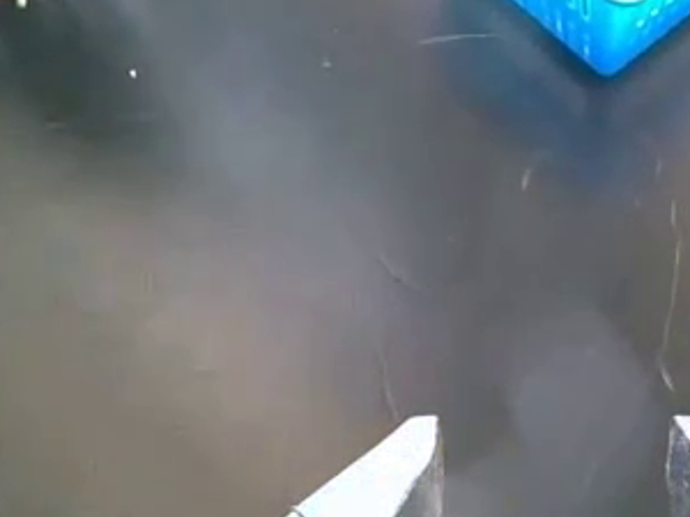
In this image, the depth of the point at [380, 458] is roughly 87 millimetres.
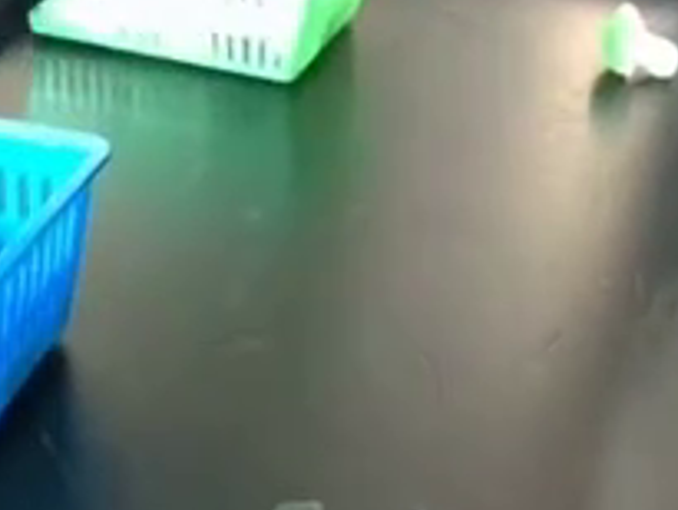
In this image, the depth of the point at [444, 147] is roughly 420 millimetres.
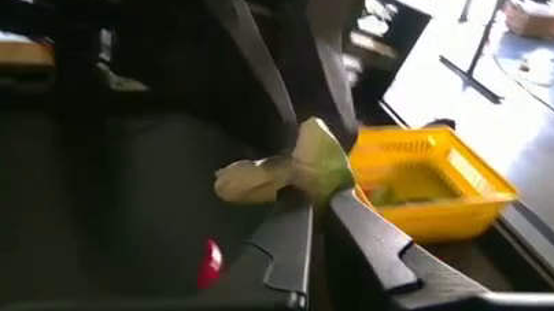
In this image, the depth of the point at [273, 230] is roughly 81 millimetres.
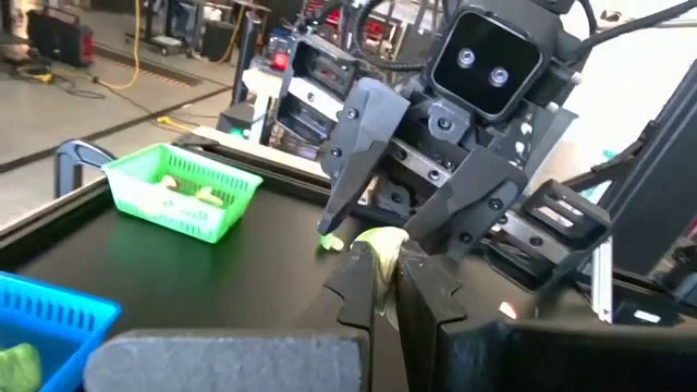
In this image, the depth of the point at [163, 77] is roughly 4142 millimetres.
